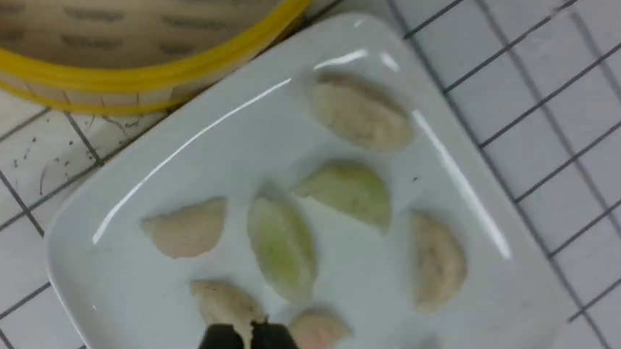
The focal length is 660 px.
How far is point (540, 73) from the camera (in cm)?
40.1
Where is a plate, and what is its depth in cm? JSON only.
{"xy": [242, 143], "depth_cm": 36.6}
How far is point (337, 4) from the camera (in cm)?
38.2
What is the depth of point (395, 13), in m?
0.387
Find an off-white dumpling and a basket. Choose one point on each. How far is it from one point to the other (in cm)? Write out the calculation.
Off-white dumpling: at (184, 232), depth ≈ 35.6 cm
Basket: at (100, 25), depth ≈ 32.7 cm
Gap in the image plane ≈ 11.1 cm
Depth gap = 35.6 − 32.7 = 2.9 cm
Straight-line distance = √(gap in the image plane² + depth gap²) = √(11.1² + 2.9²) = 11.5 cm
